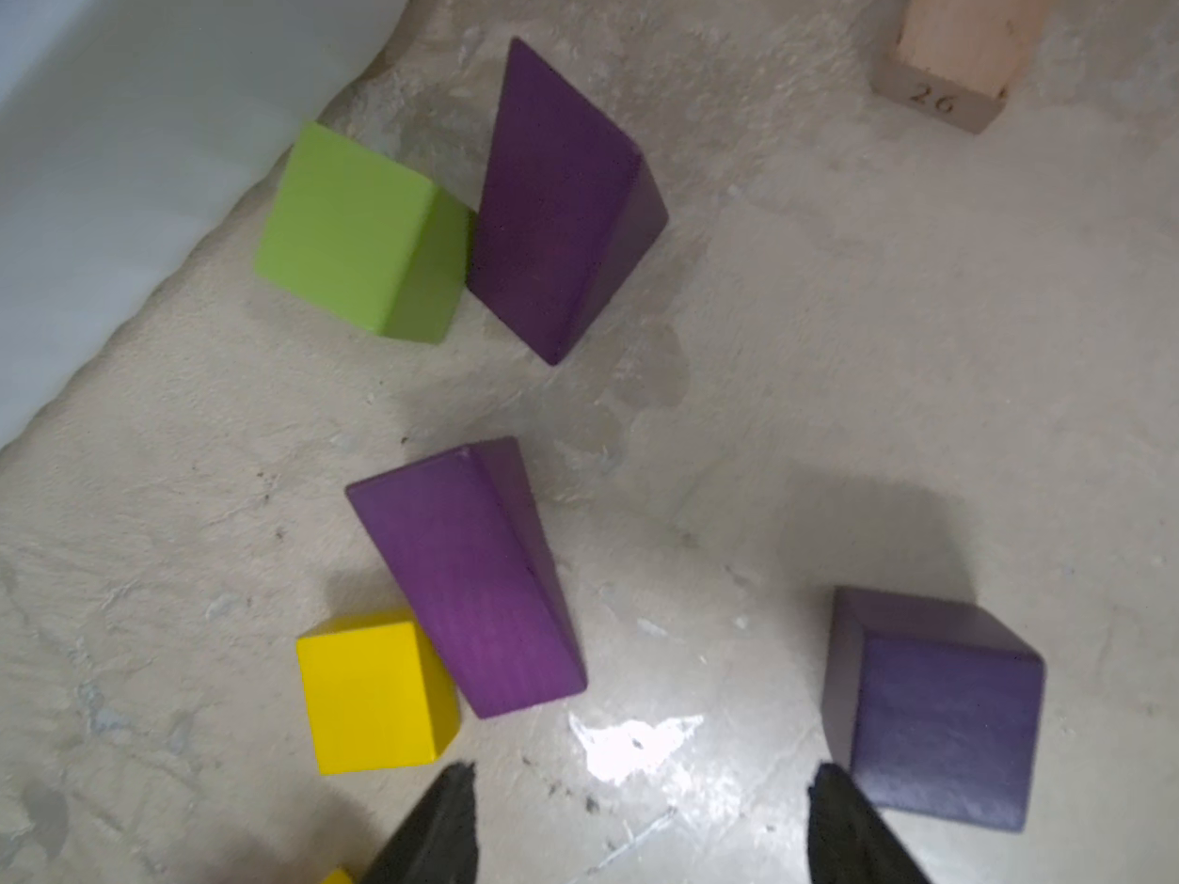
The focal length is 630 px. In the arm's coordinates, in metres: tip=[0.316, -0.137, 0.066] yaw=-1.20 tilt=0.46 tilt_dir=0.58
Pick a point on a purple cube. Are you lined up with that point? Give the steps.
Purple cube: at (933, 707)
Going straight down, the gripper lands at: (669, 659)
Offset right in the picture: about 0.049 m
Offset up in the picture: about 0.005 m (measured parallel to the ground, though from here the point appears below the landing spot)
Picture right, in the arm's axes = (cos(yaw), sin(yaw)) = (cos(-1.20), sin(-1.20)) = (0.362, -0.932)
Picture up, in the arm's axes = (-sin(yaw), cos(yaw)) = (0.932, 0.362)
Move = offset right * picture right + offset up * picture up = 0.049 * (0.362, -0.932) + 0.005 * (0.932, 0.362) = (0.022, -0.044) m
Target = tip + move = (0.316, -0.137) + (0.022, -0.044) = (0.338, -0.181) m
Length of the move = sqrt(0.022^2 + (-0.044)^2) = 0.049 m
Lined up (within 0.02 m)? 0.049 >= 0.02, so no
